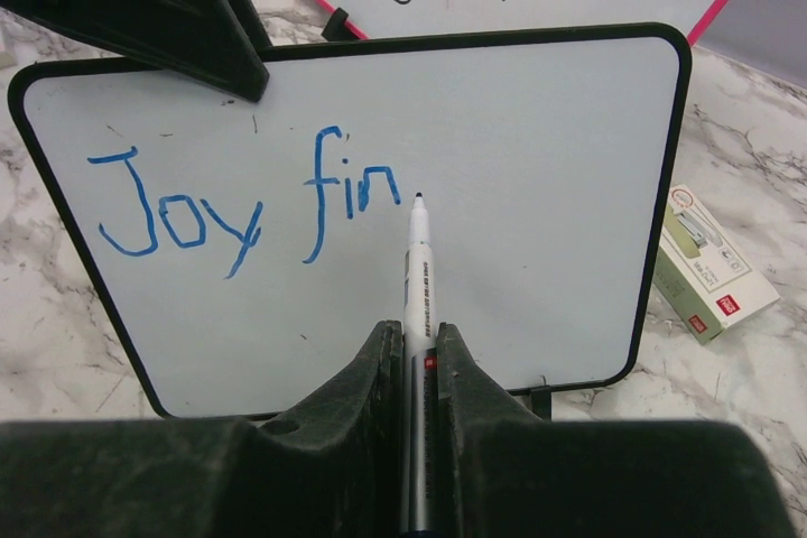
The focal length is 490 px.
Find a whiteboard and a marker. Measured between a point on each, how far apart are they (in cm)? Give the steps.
Whiteboard: at (518, 123), depth ≈ 22.6 cm
Marker: at (415, 352), depth ≈ 13.7 cm
Difference across the image ≈ 10.2 cm
Depth difference = 22.6 − 13.7 = 8.9 cm
Straight-line distance = √(difference across the image² + depth difference²) = √(10.2² + 8.9²) = 13.5 cm
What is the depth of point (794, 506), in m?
0.311
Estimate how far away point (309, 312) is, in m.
0.268
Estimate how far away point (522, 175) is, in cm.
23.9
